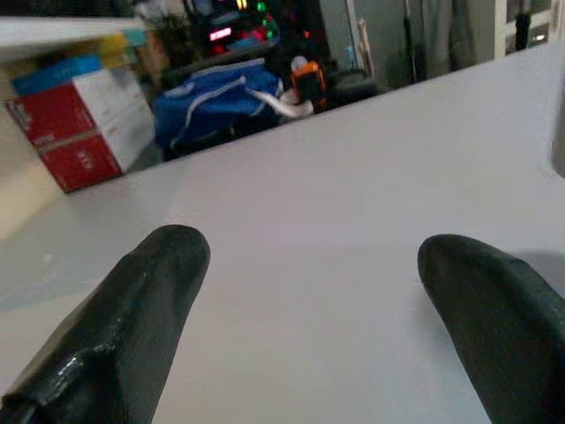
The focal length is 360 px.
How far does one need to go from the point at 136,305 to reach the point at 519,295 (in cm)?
7.0

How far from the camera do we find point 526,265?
0.240 ft

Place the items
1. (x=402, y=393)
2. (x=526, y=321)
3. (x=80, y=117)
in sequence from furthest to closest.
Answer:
(x=80, y=117) → (x=402, y=393) → (x=526, y=321)

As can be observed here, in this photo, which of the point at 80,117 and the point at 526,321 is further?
the point at 80,117

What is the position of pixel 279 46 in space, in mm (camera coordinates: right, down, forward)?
(-19, -486, 1050)

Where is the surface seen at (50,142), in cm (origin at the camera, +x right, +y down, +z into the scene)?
(-51.3, -15.2, 77.9)

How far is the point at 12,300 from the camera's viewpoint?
0.44 metres

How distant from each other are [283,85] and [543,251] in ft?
2.75

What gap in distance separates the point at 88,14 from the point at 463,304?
112.6 cm

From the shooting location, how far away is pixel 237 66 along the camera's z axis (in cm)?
88.7

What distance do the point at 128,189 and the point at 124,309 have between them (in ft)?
2.35

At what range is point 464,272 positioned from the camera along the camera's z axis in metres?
0.08

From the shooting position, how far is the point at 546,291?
2.58 inches

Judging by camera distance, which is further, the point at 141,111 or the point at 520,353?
the point at 141,111

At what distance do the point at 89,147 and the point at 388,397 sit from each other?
80.7cm

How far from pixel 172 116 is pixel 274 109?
23.5cm

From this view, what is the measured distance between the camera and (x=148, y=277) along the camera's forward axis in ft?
0.23

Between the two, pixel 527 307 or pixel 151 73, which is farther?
pixel 151 73

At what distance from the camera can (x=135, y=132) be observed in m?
0.93

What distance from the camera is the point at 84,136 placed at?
779 millimetres

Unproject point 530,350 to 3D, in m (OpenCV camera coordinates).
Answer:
(0.042, 0.024, 0.062)

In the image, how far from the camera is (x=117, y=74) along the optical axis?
0.93 meters

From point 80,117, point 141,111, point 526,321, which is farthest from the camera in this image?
point 141,111
